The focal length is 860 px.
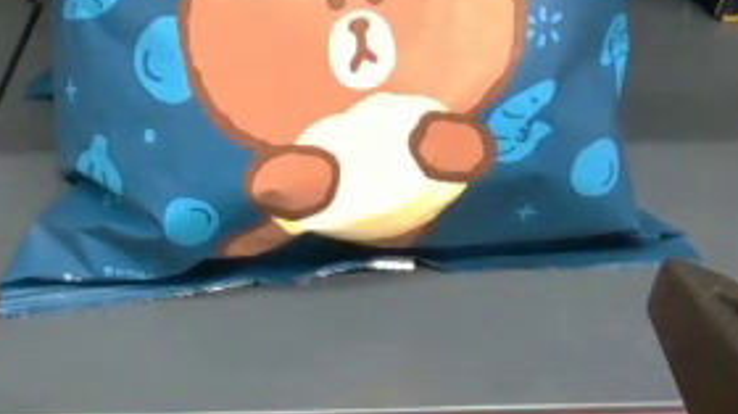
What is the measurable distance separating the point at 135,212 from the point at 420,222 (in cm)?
8.5

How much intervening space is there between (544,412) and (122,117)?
138 mm

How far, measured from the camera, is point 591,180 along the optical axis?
0.279 metres

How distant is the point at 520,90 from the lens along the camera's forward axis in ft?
0.844

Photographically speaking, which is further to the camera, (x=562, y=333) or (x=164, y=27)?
(x=562, y=333)

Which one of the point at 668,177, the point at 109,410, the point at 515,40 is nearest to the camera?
the point at 109,410

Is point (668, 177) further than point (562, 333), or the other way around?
point (668, 177)

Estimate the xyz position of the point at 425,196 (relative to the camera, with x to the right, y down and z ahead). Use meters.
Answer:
(0.015, -0.002, 0.258)

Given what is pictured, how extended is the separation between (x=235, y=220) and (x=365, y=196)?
38mm

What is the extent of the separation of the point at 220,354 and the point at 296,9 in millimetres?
96

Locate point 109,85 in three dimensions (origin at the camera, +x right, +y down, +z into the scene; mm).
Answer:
(-70, -32, 230)

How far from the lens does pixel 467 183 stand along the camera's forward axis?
26.0 cm

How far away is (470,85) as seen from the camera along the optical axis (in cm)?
25.1

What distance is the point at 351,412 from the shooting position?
0.227 metres

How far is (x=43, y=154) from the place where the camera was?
322 millimetres

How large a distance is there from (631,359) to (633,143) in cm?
13.4

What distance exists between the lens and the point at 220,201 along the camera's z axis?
23.6 cm

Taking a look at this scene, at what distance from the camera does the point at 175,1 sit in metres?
0.224

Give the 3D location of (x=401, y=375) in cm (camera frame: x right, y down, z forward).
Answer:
(0.9, 4.7, 24.0)

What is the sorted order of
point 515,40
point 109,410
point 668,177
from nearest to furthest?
1. point 109,410
2. point 515,40
3. point 668,177

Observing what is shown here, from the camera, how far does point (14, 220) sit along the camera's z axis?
0.935 ft

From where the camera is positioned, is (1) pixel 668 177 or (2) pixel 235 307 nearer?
(2) pixel 235 307

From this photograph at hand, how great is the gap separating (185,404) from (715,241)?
0.623 ft
